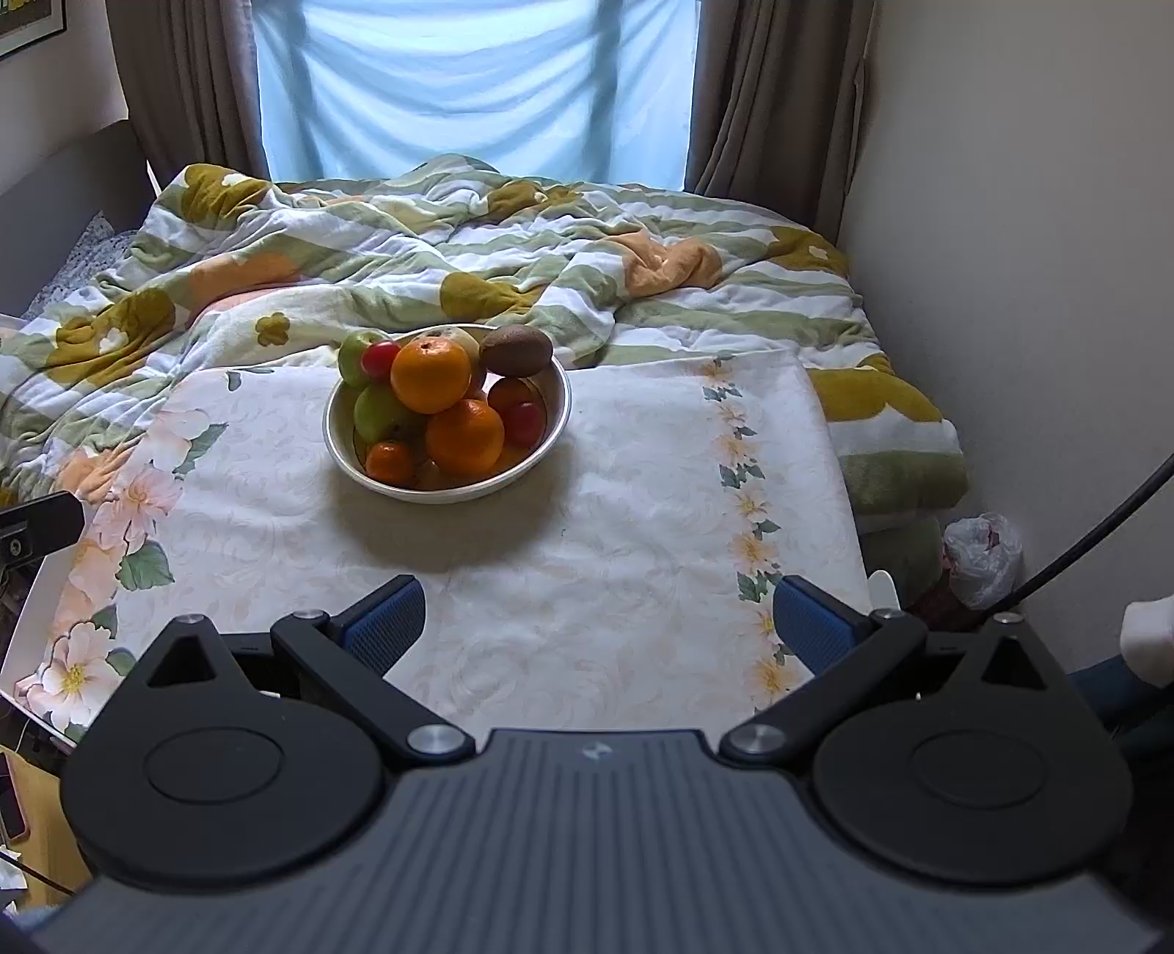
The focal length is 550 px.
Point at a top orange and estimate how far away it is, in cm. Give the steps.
Pixel: (430, 372)
Endpoints: (400, 399), (461, 348)
Size in the image = sqrt((461 - 400)**2 + (399 - 348)**2) = 80 px
True size ~ 5.4 cm
Distance from the camera = focal length * true size / size in the image = 550 * 5.4 / 80 = 37.1 cm
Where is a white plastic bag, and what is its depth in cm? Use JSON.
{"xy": [984, 548], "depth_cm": 65.6}
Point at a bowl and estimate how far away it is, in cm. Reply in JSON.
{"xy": [552, 382], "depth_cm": 42.5}
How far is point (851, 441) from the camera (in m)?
0.58
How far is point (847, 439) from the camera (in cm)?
58.7
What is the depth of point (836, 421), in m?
0.60
